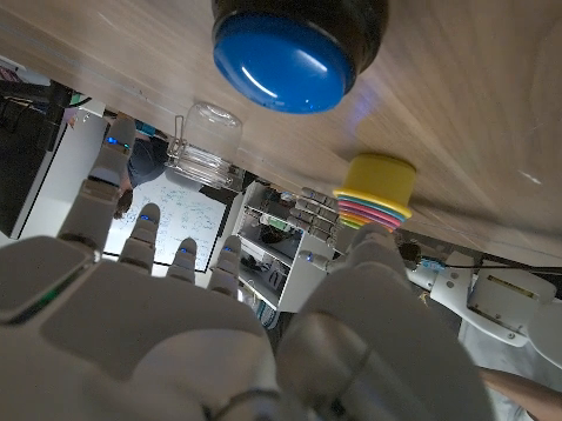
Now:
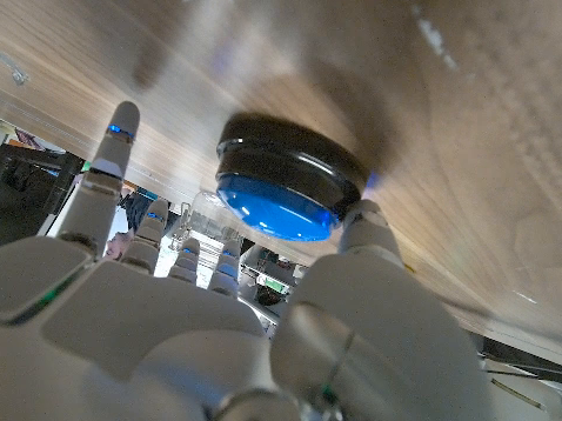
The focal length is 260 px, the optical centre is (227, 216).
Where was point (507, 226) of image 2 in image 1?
[528, 57]
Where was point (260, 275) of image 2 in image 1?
[263, 215]
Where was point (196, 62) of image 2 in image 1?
out of view
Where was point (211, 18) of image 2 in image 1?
out of view
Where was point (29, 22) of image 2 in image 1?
out of view
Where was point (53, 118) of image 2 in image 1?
[25, 19]
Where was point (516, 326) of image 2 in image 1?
[515, 227]
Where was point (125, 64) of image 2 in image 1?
out of view
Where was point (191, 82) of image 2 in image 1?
out of view
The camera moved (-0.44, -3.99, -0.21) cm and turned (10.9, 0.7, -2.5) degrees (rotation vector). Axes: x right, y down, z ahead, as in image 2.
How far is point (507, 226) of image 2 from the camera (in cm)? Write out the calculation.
Match in image 1: (528, 57)
Lens distortion: small, but non-square pixels can throw off triangulation
Depth by eye ≈ 12.6 cm
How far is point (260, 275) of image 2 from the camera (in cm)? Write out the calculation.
Match in image 1: (263, 215)
Lens distortion: small
Corrected for the turn = (263, 215) rotated by (-10.9, -0.7, 2.5) degrees = (259, 267)
Parallax in y = 267 - 275 = -8 px, too small to triangulate
Depth by eye ≈ 243.6 cm
